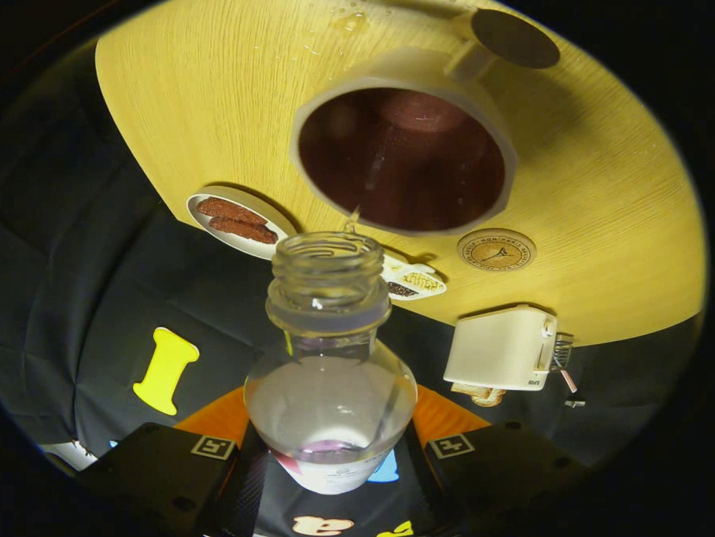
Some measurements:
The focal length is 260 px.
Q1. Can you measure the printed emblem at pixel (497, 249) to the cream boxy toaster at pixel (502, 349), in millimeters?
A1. 202

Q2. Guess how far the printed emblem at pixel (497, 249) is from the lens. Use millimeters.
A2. 280

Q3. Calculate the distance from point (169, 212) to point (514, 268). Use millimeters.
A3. 978

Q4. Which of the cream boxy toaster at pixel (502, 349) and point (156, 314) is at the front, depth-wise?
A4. cream boxy toaster at pixel (502, 349)

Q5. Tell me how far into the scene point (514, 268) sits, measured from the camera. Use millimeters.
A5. 301

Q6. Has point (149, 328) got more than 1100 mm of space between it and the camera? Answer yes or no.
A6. no

